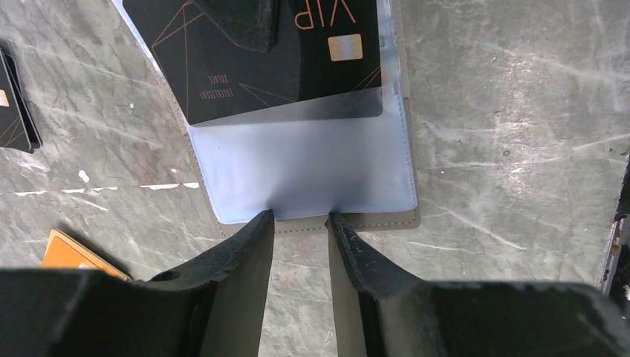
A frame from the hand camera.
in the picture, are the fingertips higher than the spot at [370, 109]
no

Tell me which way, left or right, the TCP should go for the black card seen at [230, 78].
left

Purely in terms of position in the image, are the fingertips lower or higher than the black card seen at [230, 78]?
lower

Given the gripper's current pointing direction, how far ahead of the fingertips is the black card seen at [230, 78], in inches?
0.9 inches

